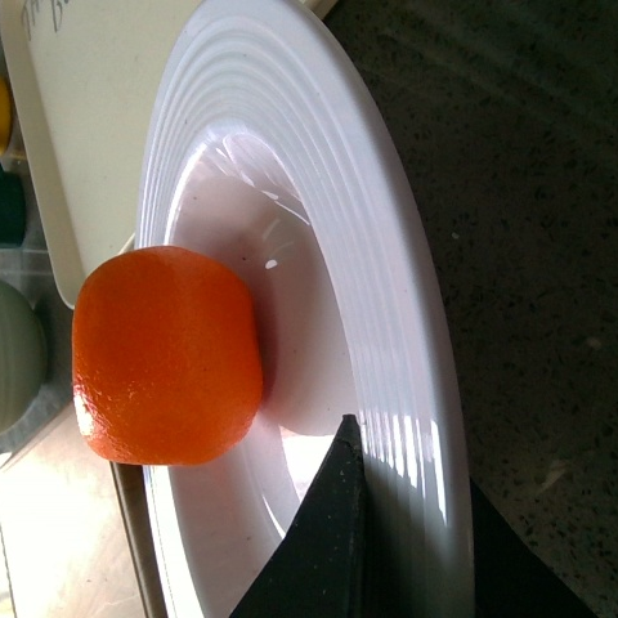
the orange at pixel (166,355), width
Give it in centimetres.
5.3 cm or so.

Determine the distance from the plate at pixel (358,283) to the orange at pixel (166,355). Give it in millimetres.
The distance is about 85 mm.

